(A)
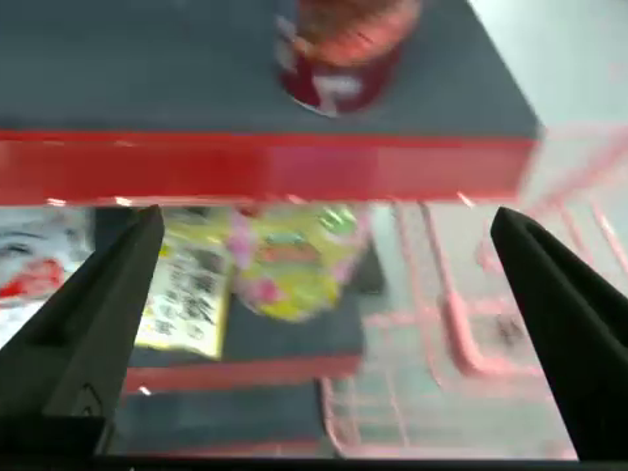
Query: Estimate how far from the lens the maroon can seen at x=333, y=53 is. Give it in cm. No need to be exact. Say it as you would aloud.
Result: Twenty-one centimetres
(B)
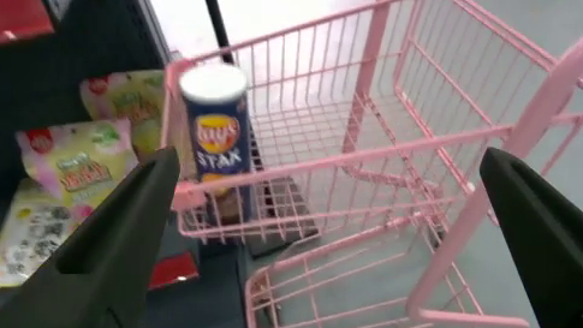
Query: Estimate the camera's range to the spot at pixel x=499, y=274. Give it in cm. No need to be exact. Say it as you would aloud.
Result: One hundred eleven centimetres
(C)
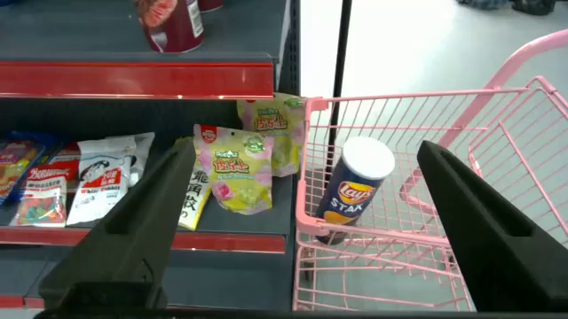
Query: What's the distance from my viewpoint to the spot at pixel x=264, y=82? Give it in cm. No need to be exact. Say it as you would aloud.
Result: Thirty-three centimetres
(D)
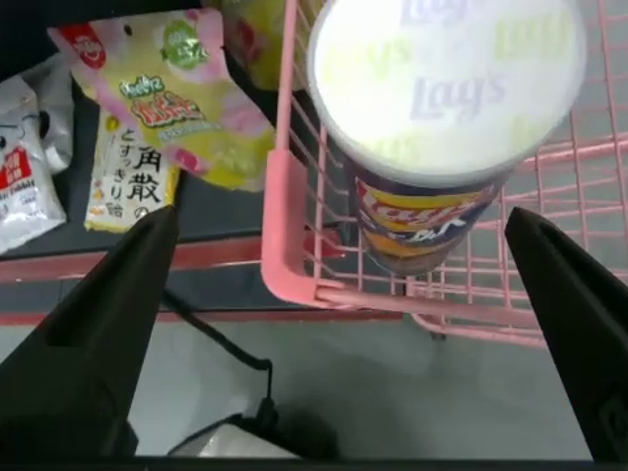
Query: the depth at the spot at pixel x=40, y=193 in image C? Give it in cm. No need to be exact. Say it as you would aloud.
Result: Sixty-nine centimetres
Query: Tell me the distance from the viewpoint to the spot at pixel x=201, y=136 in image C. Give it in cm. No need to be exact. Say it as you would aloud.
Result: Fifty-nine centimetres
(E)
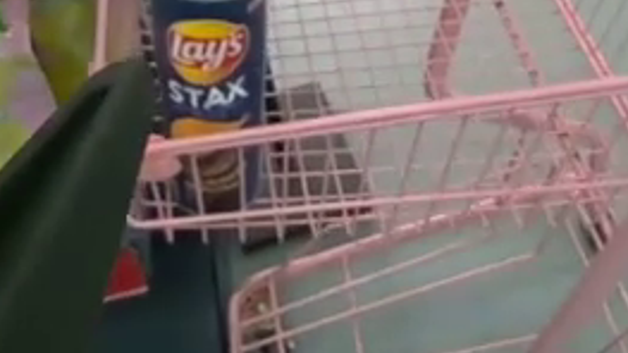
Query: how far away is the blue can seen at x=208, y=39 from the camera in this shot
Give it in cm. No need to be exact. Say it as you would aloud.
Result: Forty-four centimetres
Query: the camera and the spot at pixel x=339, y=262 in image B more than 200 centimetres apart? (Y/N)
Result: N
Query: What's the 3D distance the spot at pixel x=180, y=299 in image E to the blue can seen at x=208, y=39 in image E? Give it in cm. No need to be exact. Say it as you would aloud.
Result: Sixty-nine centimetres
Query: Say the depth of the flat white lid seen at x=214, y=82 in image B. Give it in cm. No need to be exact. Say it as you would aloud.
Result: Forty centimetres
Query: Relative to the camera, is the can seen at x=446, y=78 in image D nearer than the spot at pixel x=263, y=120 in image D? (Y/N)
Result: Y
